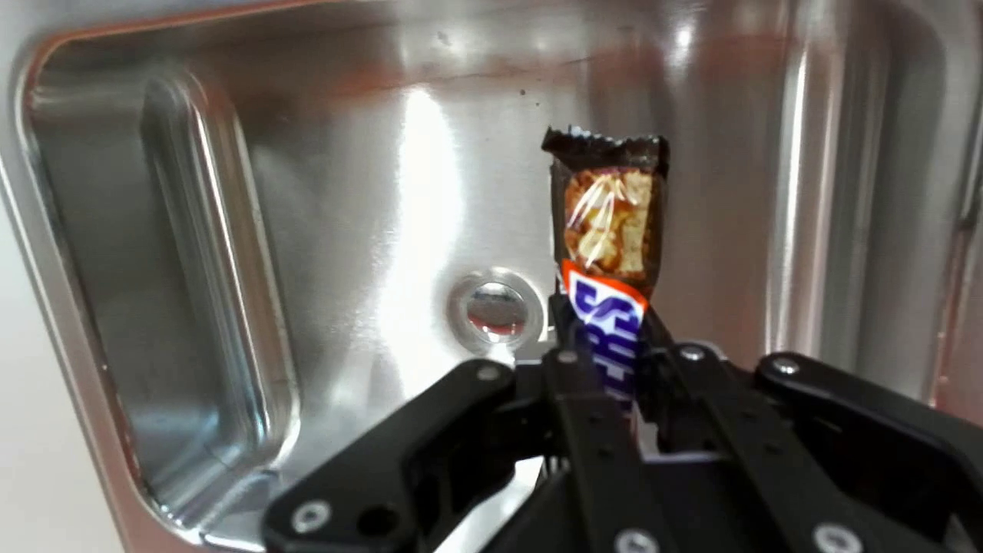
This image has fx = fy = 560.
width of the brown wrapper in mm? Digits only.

30

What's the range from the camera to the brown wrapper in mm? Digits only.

147

